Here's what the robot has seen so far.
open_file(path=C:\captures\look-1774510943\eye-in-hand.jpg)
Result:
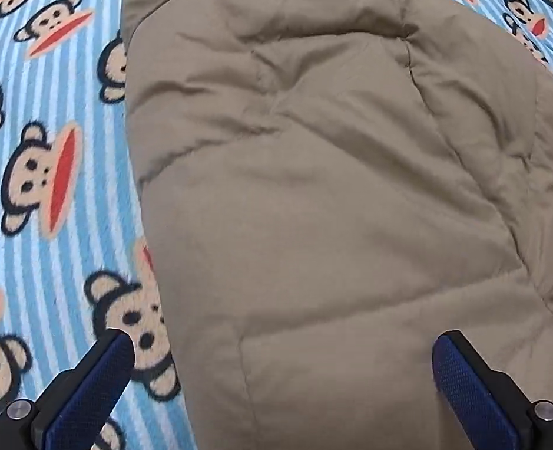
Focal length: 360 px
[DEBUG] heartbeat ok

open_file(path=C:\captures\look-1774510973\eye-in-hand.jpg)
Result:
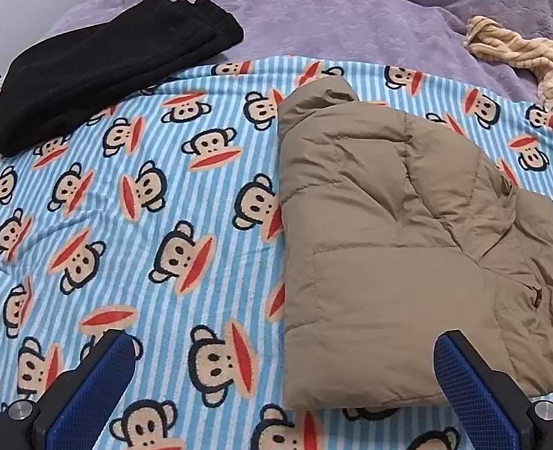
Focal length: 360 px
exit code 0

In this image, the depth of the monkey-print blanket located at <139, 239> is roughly 407 millimetres.
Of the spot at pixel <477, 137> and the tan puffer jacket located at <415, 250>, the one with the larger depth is the spot at pixel <477, 137>.
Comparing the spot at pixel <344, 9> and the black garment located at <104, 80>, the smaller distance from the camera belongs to the black garment located at <104, 80>.
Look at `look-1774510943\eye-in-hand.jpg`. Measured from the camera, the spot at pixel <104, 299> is 190 millimetres away.
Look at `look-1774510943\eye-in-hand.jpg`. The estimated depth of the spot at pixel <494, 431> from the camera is 62 millimetres.
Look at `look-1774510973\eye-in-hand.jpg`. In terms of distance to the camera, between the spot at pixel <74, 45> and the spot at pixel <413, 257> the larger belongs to the spot at pixel <74, 45>.
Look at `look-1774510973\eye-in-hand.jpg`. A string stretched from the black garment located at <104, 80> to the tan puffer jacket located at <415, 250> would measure 511 millimetres.
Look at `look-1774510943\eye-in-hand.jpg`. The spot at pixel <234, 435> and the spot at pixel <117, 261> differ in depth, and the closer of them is the spot at pixel <234, 435>.
